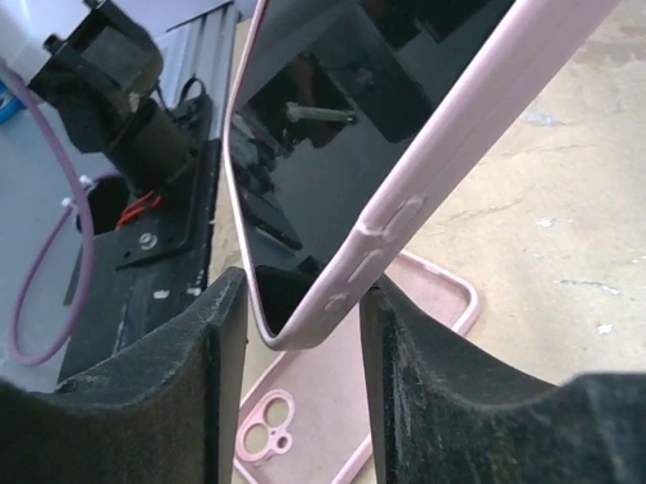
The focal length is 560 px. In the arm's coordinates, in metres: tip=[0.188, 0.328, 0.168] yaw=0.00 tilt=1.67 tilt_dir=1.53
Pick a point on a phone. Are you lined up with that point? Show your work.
Phone: pixel (433, 5)
Where the gripper would land if it went straight down: (303, 277)
Gap right in the picture ~ 0.051 m
Gap up in the picture ~ -0.019 m (as if seen from straight overhead; perspective puts the point's pixel above the landing spot)
Picture right, in the arm's axes = (cos(yaw), sin(yaw)) = (cos(0.00), sin(0.00)) = (1.000, 0.000)
Picture up, in the arm's axes = (-sin(yaw), cos(yaw)) = (0.000, 1.000)
Move = gap right * picture right + gap up * picture up = 0.051 * (1.000, 0.000) + (-0.019) * (0.000, 1.000) = (0.051, -0.019) m
Goal = tip + move = (0.188, 0.328) + (0.051, -0.019) = (0.239, 0.309) m
Length of the move = sqrt(0.051**2 + (-0.019)**2) = 0.054 m
Lined up (within 0.02 m)? 0.054 >= 0.02, so no
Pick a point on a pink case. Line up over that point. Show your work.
Pink case: pixel (312, 455)
Where the gripper would land if it went straight down: (303, 277)
Gap right in the picture ~ -0.066 m
Gap up in the picture ~ 0.020 m (as if seen from straight overhead; perspective puts the point's pixel below the landing spot)
Picture right, in the arm's axes = (cos(yaw), sin(yaw)) = (cos(0.00), sin(0.00)) = (1.000, 0.000)
Picture up, in the arm's axes = (-sin(yaw), cos(yaw)) = (0.000, 1.000)
Move = gap right * picture right + gap up * picture up = -0.066 * (1.000, 0.000) + 0.020 * (0.000, 1.000) = (-0.066, 0.020) m
Goal = tip + move = (0.188, 0.328) + (-0.066, 0.020) = (0.122, 0.348) m
Length of the move = sqrt((-0.066)**2 + 0.020**2) = 0.069 m
Lined up before moving (within 0.02 m)? 0.069 >= 0.02, so no
